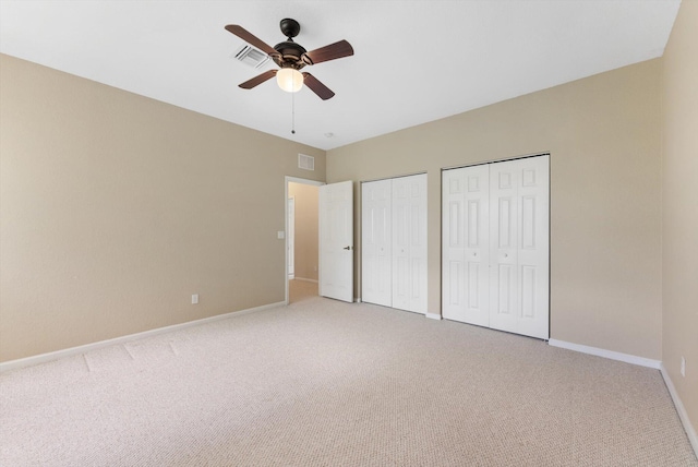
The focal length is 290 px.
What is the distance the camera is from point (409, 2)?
6.47ft

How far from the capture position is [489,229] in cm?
356

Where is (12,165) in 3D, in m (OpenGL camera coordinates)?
(-3.04, 0.62, -2.57)

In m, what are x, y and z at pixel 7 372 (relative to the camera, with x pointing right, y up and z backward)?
(-2.99, -1.21, -2.49)

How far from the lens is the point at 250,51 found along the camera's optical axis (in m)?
2.46

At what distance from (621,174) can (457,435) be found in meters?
2.82

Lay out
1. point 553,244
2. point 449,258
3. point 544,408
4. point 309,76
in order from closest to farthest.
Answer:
point 544,408, point 309,76, point 553,244, point 449,258

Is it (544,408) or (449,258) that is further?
(449,258)

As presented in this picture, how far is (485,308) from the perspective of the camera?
11.8 feet

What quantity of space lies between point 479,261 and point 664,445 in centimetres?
220

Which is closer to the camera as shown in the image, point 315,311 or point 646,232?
point 646,232

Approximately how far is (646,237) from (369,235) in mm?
3269

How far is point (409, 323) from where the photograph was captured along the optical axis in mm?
3828

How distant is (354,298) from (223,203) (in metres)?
2.63

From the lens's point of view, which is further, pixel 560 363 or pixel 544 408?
pixel 560 363

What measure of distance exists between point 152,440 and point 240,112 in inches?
139

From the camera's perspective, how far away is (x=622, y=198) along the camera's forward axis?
271cm

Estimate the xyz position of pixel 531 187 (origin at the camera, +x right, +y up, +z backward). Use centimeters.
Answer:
(209, 53, -326)

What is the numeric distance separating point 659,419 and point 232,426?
2744mm

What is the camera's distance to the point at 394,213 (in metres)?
4.54

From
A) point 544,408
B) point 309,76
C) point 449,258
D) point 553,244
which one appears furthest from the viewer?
point 449,258

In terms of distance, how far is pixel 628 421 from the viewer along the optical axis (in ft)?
6.01

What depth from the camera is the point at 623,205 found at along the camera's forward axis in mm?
2699
